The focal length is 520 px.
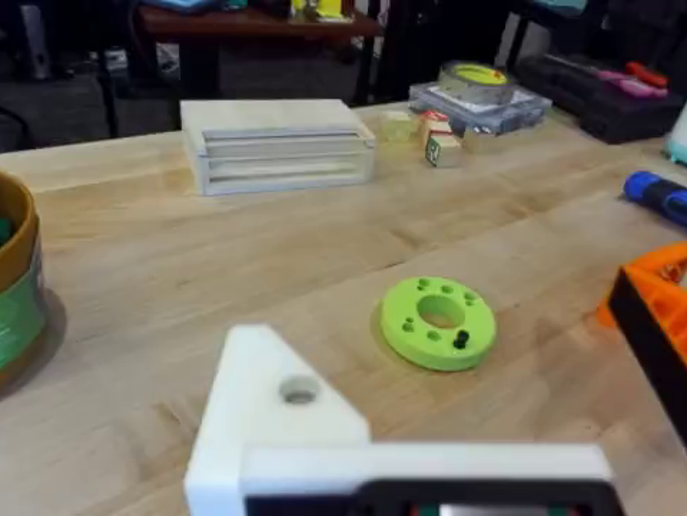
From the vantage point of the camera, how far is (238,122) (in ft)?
1.767

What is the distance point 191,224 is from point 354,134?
0.668 ft

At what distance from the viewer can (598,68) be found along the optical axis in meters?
0.847

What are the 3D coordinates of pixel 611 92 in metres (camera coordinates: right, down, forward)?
(0.404, -0.249, 0.766)

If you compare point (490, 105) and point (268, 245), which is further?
point (490, 105)

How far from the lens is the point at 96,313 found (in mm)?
380

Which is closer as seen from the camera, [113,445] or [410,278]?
[113,445]

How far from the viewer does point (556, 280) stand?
478 millimetres

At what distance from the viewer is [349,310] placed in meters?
0.413

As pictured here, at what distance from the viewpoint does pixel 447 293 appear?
0.416 m

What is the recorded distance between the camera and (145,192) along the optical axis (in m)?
0.511

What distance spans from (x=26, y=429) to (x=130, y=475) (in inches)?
2.72

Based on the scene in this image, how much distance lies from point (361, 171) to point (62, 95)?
2.660 metres

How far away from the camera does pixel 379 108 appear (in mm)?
762

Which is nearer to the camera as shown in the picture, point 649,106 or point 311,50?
point 649,106

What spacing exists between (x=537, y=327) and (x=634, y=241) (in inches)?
8.57

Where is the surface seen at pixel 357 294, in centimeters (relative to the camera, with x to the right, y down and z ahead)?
(1.2, 3.0, 43.0)

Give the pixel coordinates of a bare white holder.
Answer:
[274, 423]
